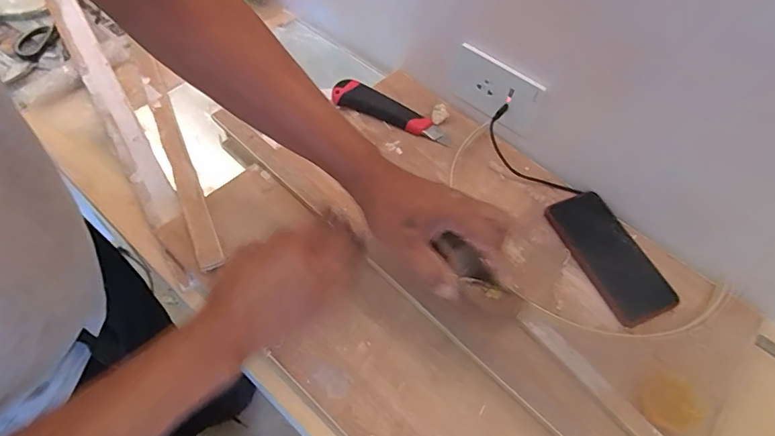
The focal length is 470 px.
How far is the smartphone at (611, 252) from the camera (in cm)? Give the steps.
Edges: (568, 197), (654, 317)
Physical size parallel to the image plane ≈ 16.5 cm
Size in pixels = √((654 - 568)² + (317 - 197)²) = 148 px
Distance = focal length · physical size / size in pixels = 470 · 16.5 / 148 = 52.4 cm
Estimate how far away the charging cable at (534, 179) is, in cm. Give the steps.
Edges: (502, 105), (577, 194)
Physical size parallel to the image plane ≈ 14.4 cm
Size in pixels = √((577 - 502)² + (194 - 105)²) = 116 px
Distance = focal length · physical size / size in pixels = 470 · 14.4 / 116 = 58.3 cm
